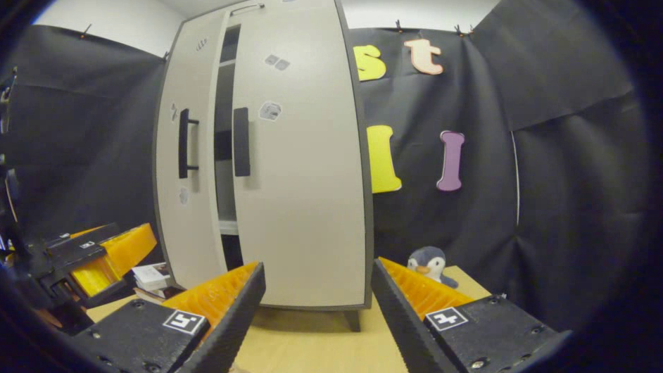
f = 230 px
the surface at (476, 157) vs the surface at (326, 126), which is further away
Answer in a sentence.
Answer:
Comparing how far the surface at (476, 157) and the surface at (326, 126) are from the camera, the farther is the surface at (476, 157).
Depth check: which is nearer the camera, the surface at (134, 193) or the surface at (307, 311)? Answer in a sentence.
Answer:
The nearer to the camera, of the surface at (134, 193) and the surface at (307, 311), is the surface at (307, 311).
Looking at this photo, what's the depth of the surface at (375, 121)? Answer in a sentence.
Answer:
The range from the camera to the surface at (375, 121) is 92.3 centimeters.
